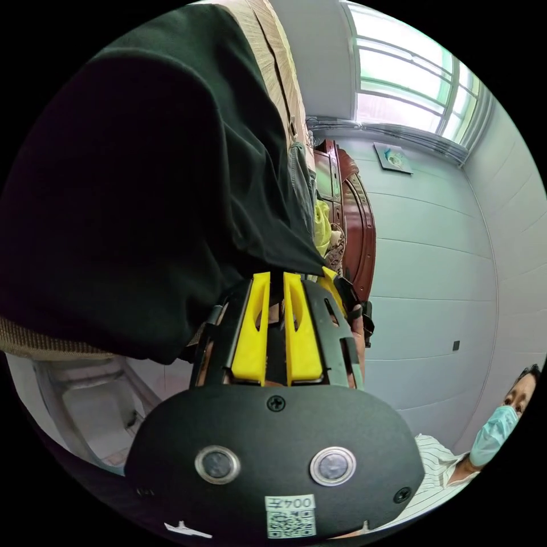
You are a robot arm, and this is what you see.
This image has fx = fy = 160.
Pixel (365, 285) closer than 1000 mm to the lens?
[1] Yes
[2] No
2
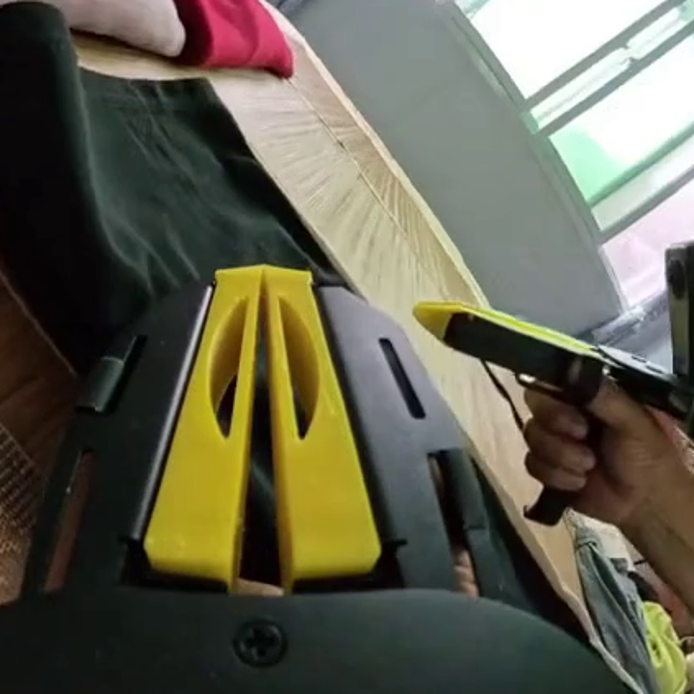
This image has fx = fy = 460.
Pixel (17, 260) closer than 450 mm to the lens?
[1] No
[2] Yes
2
